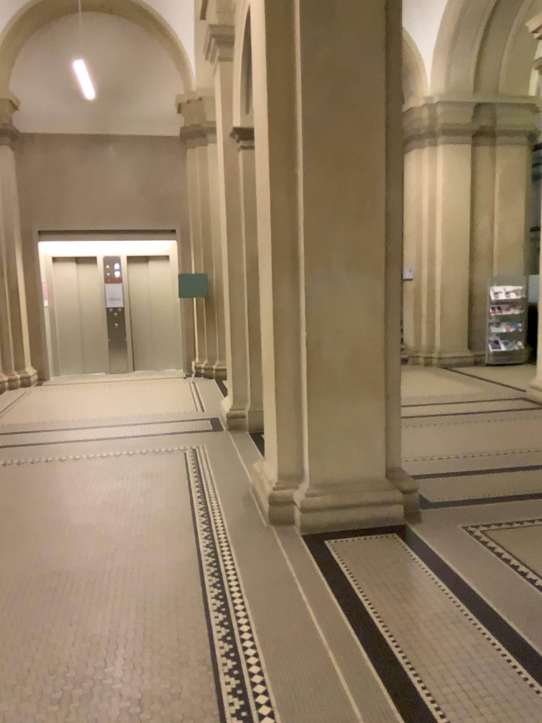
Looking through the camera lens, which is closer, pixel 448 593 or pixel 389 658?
pixel 389 658

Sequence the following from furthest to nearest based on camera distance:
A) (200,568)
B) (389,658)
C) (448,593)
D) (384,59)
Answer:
(384,59), (200,568), (448,593), (389,658)

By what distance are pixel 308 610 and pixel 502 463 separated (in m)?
2.57

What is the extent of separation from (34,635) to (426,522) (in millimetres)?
2447

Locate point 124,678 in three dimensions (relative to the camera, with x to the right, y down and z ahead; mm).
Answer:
(-609, 1356, 2482)

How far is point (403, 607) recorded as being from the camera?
2938 millimetres

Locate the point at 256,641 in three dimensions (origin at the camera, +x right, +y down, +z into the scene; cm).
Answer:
(-6, 130, 269)

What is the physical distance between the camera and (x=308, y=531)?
12.6ft

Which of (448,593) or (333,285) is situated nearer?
(448,593)

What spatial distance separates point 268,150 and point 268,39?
679 mm

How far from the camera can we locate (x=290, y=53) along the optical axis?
147 inches

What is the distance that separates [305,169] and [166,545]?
2502mm

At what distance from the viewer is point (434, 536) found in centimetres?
373

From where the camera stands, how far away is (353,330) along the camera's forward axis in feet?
12.7

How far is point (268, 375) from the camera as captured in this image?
13.5 feet

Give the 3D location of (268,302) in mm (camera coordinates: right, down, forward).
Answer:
(-11, -348, 4023)

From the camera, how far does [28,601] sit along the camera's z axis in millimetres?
3080

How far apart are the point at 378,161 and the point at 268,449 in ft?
6.74

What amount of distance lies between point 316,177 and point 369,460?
74.4 inches

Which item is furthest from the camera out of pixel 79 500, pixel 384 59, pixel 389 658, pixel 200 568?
pixel 79 500

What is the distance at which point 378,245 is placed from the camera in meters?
3.83

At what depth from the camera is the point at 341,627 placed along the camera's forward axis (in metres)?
2.79

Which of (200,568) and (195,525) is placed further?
(195,525)
